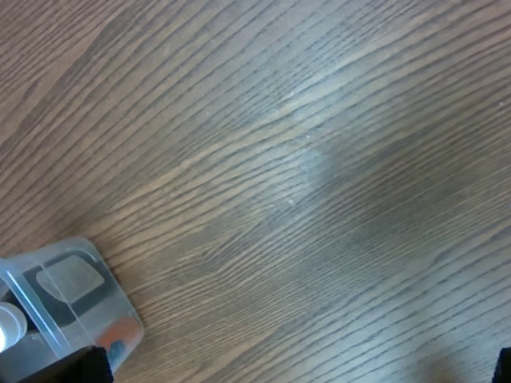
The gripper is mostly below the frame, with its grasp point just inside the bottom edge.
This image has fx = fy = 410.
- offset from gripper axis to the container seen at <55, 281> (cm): 18.0 left / 9.3 down
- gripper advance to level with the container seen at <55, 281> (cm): 17.9
